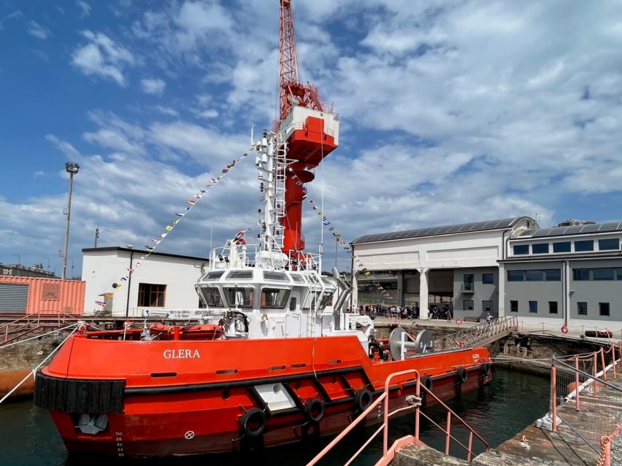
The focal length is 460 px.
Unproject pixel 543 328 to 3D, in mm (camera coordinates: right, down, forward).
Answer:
(12254, 5057, 24891)

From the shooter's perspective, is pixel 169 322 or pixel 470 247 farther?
pixel 470 247

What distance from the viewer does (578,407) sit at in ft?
23.9

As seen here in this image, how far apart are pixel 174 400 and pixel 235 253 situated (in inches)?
162

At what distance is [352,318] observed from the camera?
12.1m

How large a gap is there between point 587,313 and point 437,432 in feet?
61.0

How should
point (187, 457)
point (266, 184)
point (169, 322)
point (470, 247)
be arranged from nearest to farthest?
point (187, 457)
point (266, 184)
point (169, 322)
point (470, 247)

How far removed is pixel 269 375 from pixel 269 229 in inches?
156

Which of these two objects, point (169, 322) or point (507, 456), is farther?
point (169, 322)

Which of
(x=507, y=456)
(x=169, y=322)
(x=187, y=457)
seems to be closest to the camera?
(x=507, y=456)

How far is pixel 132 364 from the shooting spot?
7.02m

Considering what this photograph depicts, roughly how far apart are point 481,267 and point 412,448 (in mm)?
26925

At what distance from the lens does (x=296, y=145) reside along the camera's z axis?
14.0m

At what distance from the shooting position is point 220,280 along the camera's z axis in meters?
9.55

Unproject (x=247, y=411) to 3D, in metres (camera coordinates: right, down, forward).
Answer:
(-1.10, 3.08, 7.81)

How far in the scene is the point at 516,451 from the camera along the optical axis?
17.4 ft

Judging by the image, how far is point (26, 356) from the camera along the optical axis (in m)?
13.3

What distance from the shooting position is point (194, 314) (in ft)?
31.0

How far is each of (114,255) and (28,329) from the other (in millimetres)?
5699

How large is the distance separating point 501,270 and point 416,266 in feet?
18.9

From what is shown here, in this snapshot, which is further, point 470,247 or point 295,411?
point 470,247

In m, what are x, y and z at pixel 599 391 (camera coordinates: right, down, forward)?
(5.28, 2.93, 8.71)

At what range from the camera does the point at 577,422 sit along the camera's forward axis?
6.56m
